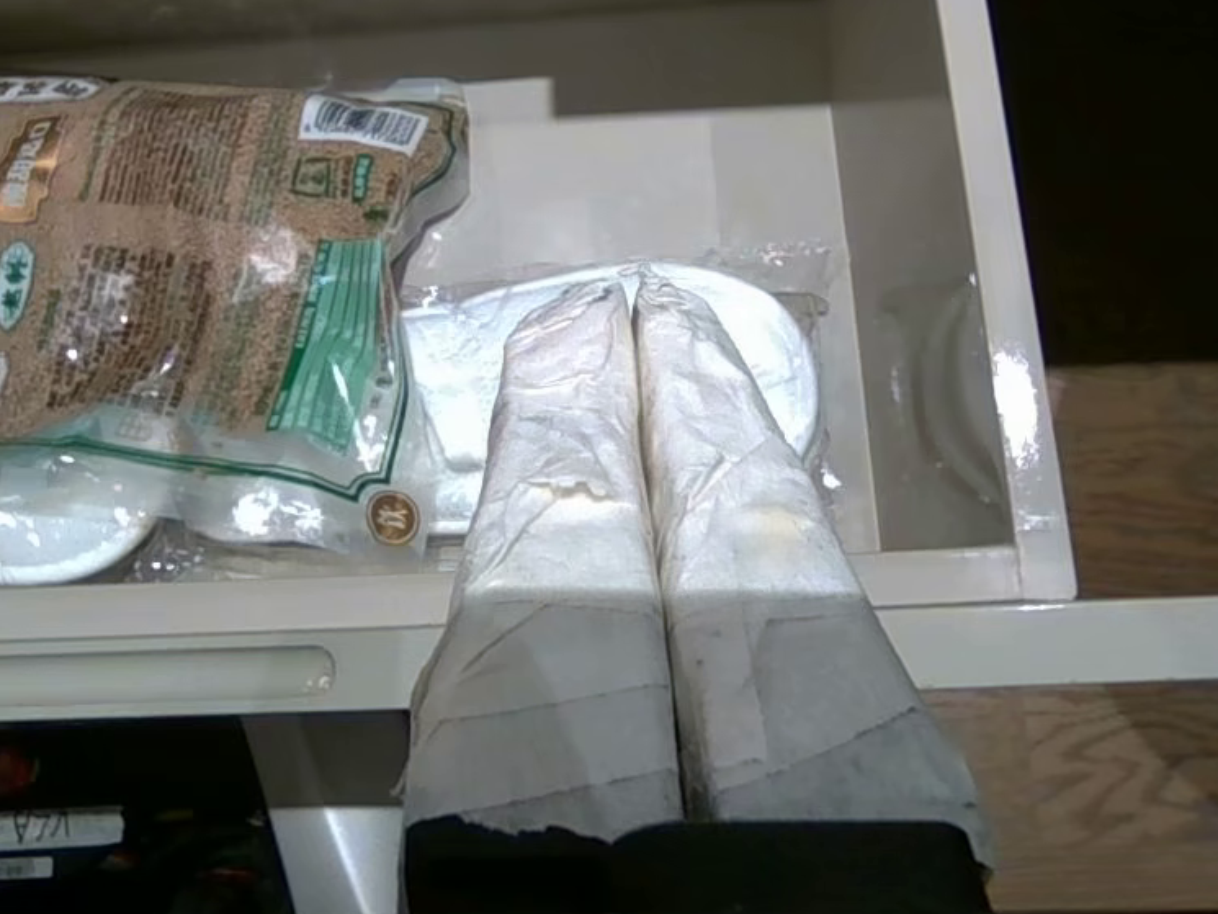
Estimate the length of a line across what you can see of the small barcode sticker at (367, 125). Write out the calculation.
Real size ≈ 5.6 cm
Edge pixels: (301, 116), (424, 133)
Size in pixels = √((424 - 301)² + (133 - 116)²) = 124 px
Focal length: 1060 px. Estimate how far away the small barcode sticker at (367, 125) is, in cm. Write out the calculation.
Distance = focal length × real size / size in pixels = 1060 × 5.6 / 124 = 47.9 cm
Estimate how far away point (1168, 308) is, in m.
0.885
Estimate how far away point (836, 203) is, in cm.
49.0
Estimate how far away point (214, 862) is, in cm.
58.7
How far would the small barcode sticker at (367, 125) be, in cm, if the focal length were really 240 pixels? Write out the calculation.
Distance = focal length × real size / size in pixels = 240 × 5.6 / 124 = 10.8 cm
